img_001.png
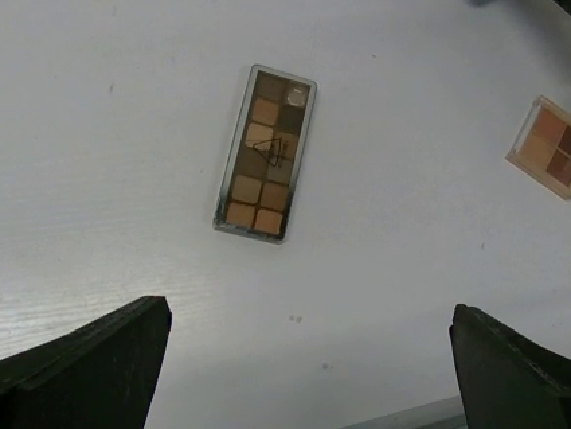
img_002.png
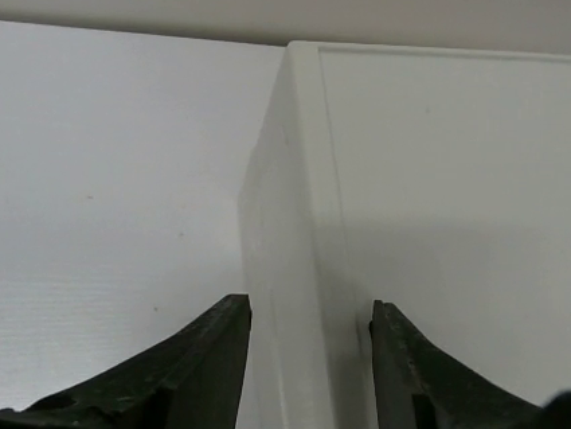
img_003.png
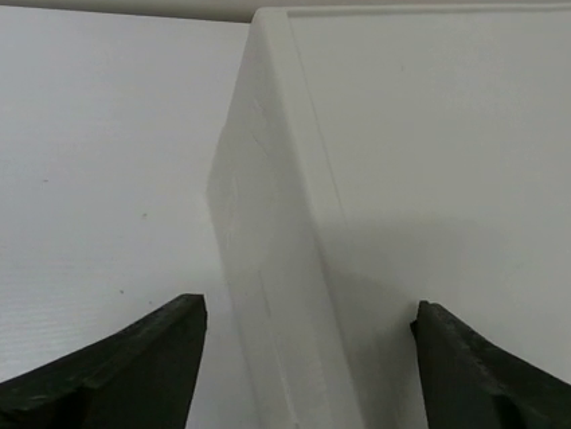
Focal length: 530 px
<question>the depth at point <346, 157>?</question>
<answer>6.0 inches</answer>
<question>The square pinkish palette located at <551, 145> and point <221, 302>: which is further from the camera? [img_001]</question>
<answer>the square pinkish palette located at <551, 145></answer>
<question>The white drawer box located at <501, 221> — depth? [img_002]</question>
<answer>6.3 inches</answer>
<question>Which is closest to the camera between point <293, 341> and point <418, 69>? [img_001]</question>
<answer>point <293, 341></answer>
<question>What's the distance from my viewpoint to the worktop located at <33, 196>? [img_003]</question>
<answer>11.4 inches</answer>
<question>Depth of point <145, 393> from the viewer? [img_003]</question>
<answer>4.2 inches</answer>
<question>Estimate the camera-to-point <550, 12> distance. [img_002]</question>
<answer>13.0 inches</answer>
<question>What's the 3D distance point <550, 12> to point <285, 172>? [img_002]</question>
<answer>10.0 inches</answer>
